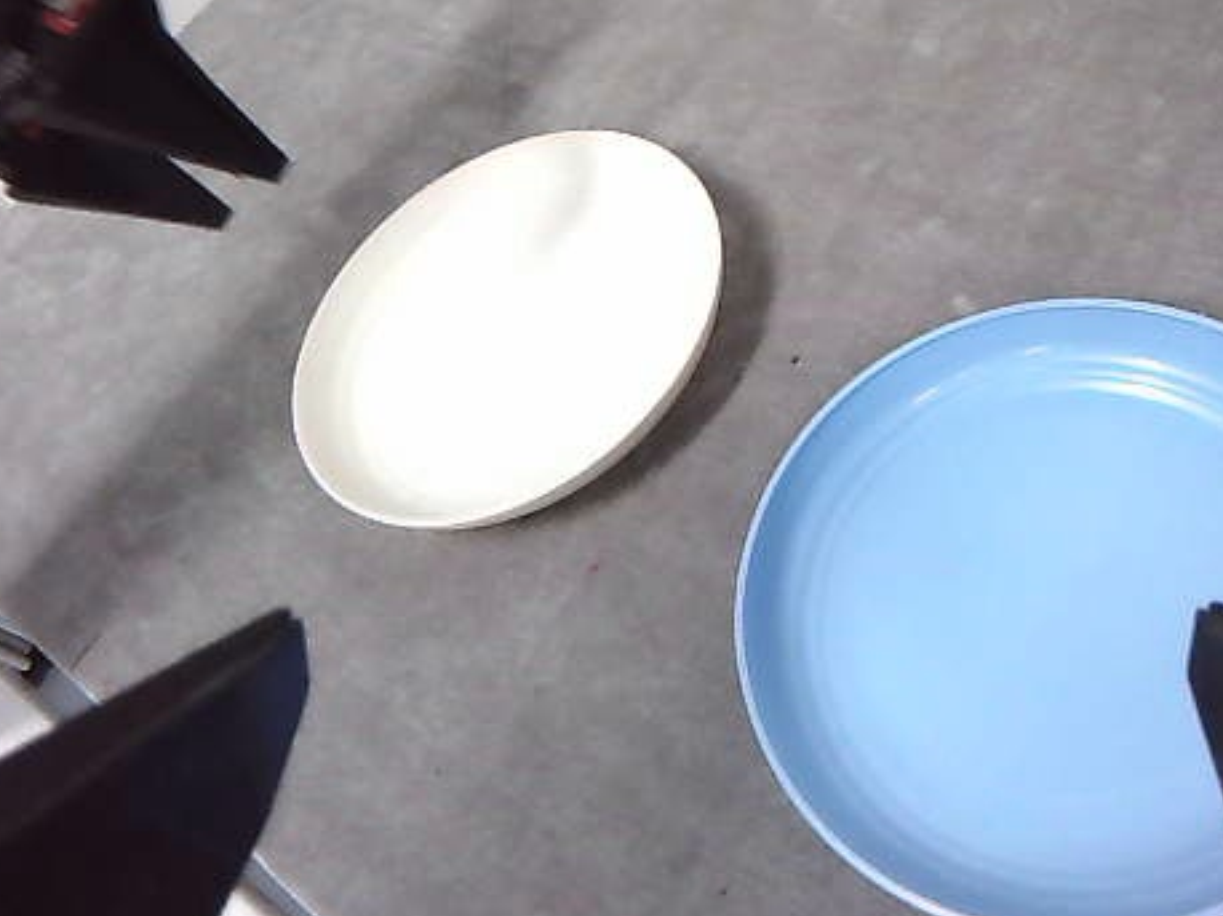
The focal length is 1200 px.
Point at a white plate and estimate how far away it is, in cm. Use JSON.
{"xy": [506, 327], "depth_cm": 52.6}
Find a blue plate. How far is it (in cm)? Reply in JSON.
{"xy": [1074, 602], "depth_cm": 36.9}
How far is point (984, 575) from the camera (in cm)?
38.2
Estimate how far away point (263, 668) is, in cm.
11.4
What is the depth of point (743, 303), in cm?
49.1
